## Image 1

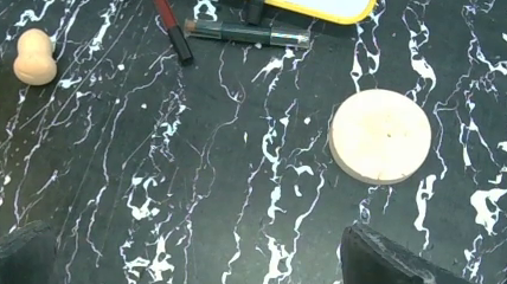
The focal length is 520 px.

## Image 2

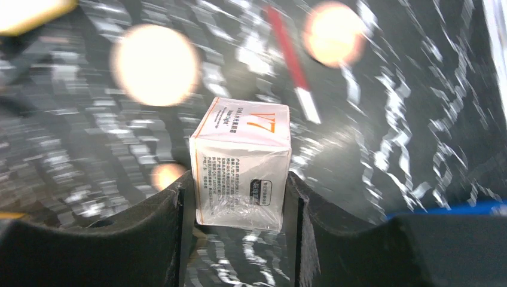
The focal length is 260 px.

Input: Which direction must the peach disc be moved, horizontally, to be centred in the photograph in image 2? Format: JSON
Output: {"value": "right"}
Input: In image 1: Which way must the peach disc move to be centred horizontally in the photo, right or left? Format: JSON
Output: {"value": "left"}
